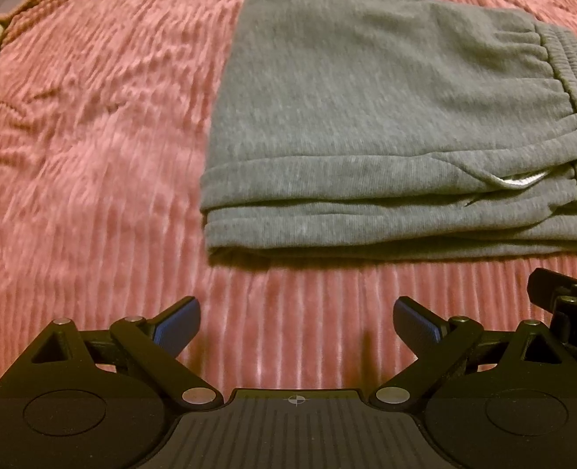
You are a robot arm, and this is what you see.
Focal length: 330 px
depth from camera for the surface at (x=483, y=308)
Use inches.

7.6

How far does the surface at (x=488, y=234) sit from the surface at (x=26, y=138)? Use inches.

17.7

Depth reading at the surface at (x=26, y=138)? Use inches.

10.6

